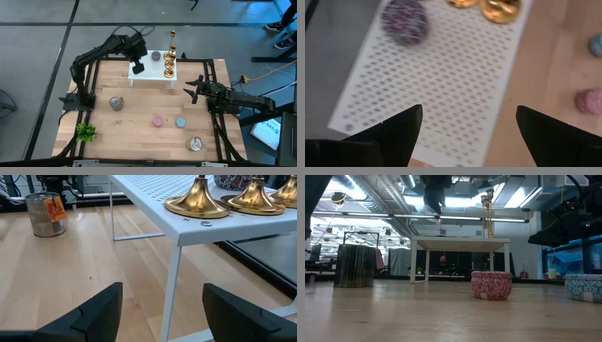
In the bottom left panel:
Question: Say the depth of the point at [146, 189]. No need to be exact. Tell me briefly.
Answer: Around 27cm.

Question: What is the depth value of the point at [178, 316]? No need to be exact. Answer in a sentence.
Answer: Its depth is about 28cm.

Question: Between the point at [237, 266] and the point at [139, 276], how far is it? No need to be exact. Tell me briefly.
Answer: Close to 20cm.

